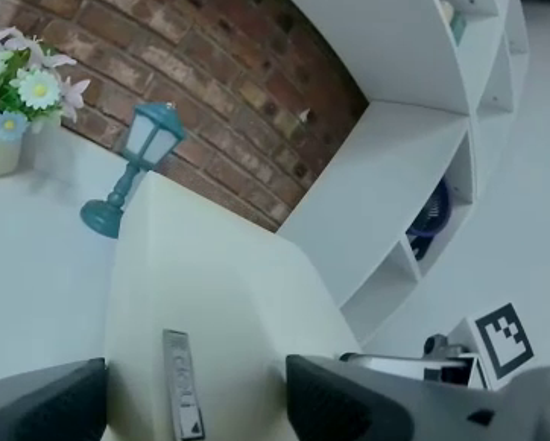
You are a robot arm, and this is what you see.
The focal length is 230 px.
From the viewpoint of this photo, point [75, 93] is 21.2 cm away.
From the viewpoint of this photo, the slab at [202, 355] is 6.8 cm away.
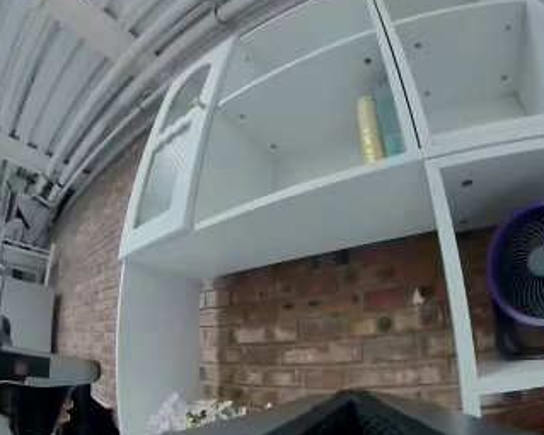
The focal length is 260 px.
From the viewpoint of this photo, point [232, 115] is 68.1 cm away.
From the viewpoint of this photo, point [273, 82] is 59.1 cm away.
